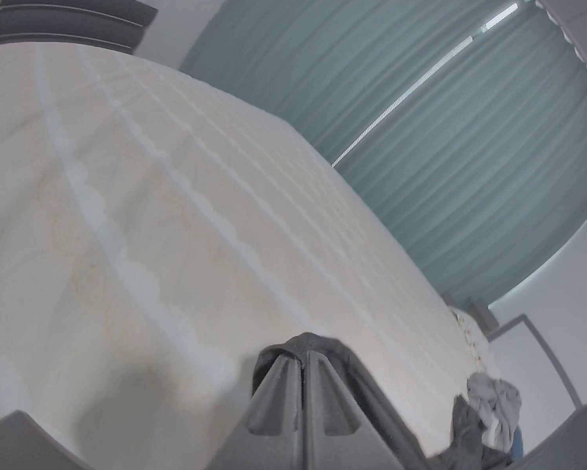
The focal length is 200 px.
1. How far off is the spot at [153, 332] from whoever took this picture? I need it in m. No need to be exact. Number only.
0.07
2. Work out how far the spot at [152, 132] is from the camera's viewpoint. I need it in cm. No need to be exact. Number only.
17
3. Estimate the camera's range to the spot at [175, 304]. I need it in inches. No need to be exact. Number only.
4
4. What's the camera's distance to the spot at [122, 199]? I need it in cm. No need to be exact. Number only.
10
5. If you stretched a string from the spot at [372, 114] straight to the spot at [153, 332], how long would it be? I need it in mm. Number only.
1453
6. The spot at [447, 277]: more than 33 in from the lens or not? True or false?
true
